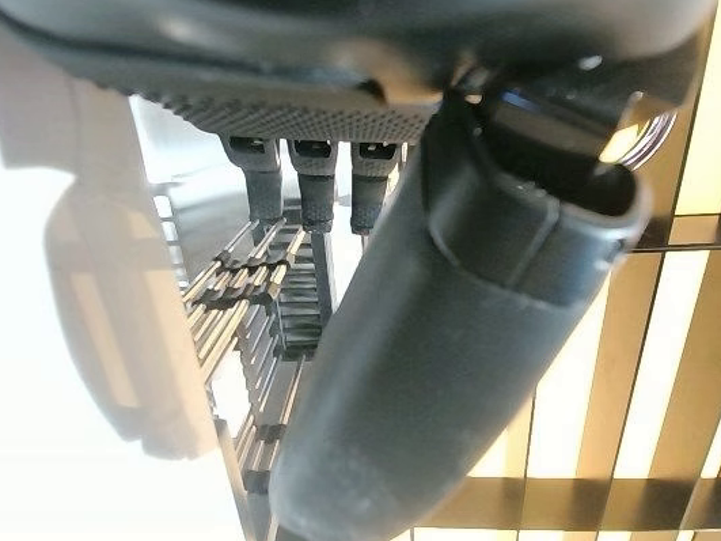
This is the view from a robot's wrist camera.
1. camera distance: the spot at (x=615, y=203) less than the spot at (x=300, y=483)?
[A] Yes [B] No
A
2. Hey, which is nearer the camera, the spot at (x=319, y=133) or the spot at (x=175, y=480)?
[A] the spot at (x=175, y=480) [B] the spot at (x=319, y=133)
B
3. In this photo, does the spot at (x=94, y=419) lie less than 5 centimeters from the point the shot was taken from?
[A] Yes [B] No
B
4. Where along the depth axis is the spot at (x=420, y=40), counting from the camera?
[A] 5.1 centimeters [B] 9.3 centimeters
A
